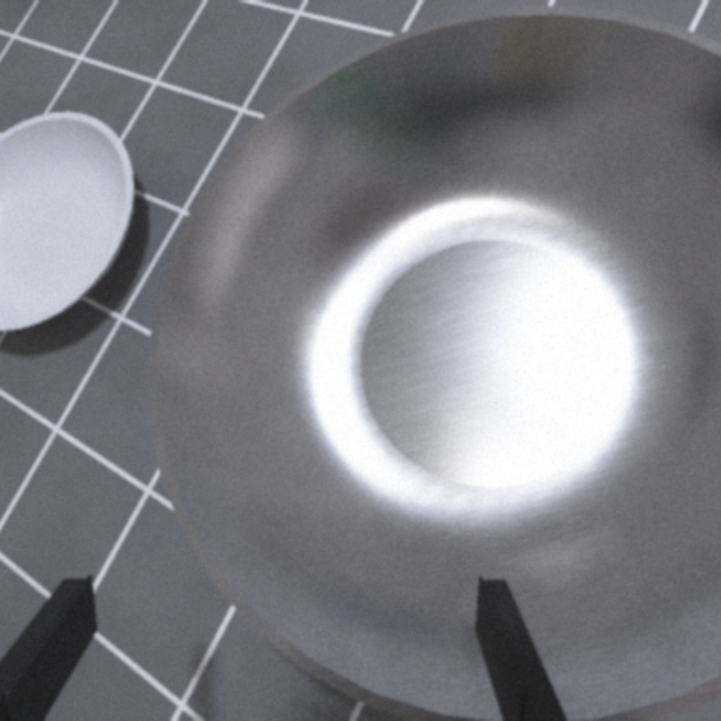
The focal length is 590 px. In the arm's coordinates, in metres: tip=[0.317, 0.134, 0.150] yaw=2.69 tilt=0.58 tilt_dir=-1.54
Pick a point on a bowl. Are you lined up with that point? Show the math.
Bowl: at (34, 222)
Where the gripper would land: (360, 579)
Offset right in the image ≈ -0.146 m
Offset up in the image ≈ 0.135 m
Image right, in the arm's axes = (cos(yaw), sin(yaw)) = (cos(2.69), sin(2.69)) = (-0.900, 0.436)
Image up, in the arm's axes = (-sin(yaw), cos(yaw)) = (-0.436, -0.900)
Move = offset right × image right + offset up × image up = -0.146 × (-0.900, 0.436) + 0.135 × (-0.436, -0.900) = (0.073, -0.185) m
Goal = tip + move = (0.317, 0.134) + (0.073, -0.185) = (0.390, -0.051) m
Distance to move = √(0.073² + (-0.185)²) = 0.199 m
Lined up (within 0.02 m)? 0.199 ≥ 0.02, so no
